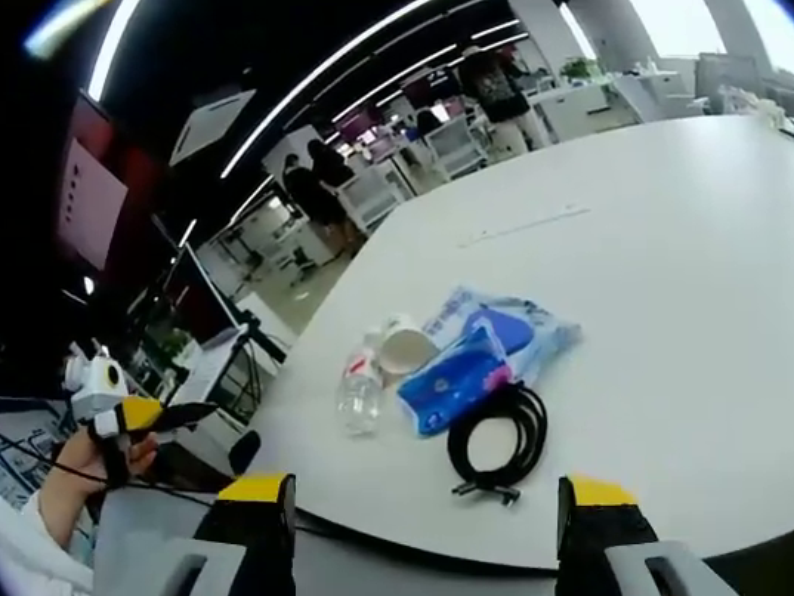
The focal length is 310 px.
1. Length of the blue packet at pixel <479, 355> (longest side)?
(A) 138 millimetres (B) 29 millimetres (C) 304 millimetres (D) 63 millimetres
A
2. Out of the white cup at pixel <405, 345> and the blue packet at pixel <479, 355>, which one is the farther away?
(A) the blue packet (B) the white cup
B
